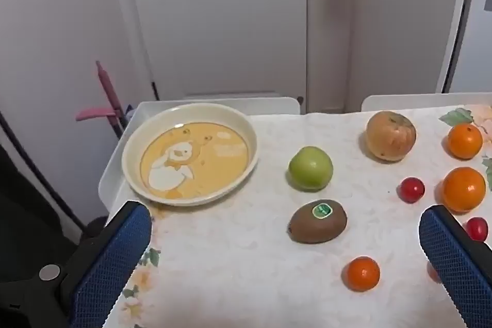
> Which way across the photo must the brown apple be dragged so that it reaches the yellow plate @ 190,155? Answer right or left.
Left
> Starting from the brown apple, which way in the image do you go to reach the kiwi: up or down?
Down
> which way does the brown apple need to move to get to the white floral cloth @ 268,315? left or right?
Left
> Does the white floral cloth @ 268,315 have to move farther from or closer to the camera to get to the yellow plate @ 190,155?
Farther
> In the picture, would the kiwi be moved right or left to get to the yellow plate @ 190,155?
Left
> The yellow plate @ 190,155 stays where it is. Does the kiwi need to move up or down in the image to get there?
Up
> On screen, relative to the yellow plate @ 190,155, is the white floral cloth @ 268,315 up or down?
Down
